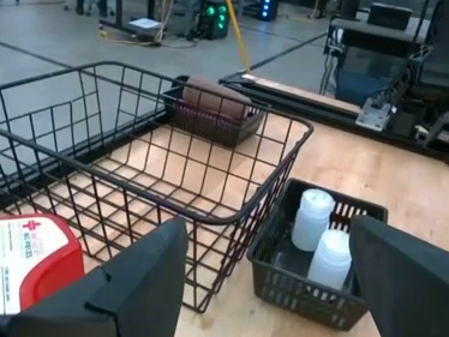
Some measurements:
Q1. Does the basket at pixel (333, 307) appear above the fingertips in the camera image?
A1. no

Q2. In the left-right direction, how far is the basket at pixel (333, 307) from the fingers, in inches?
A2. right by 2.8 inches

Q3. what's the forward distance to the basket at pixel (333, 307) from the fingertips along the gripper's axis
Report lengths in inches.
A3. 6.4 inches

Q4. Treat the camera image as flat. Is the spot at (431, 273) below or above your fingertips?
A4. below

